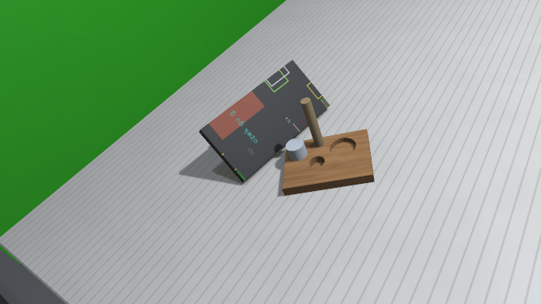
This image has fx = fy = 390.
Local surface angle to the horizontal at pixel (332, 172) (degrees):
0
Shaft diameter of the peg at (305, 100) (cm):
1.1
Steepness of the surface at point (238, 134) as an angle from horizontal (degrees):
51
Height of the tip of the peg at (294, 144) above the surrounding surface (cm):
1.6
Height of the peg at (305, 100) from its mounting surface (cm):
6.3
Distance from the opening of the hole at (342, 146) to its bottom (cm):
0.6
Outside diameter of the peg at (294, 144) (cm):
2.1
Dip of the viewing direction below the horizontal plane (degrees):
38
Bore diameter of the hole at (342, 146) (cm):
3.0
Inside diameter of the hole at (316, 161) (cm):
1.8
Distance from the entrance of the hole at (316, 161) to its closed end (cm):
0.9
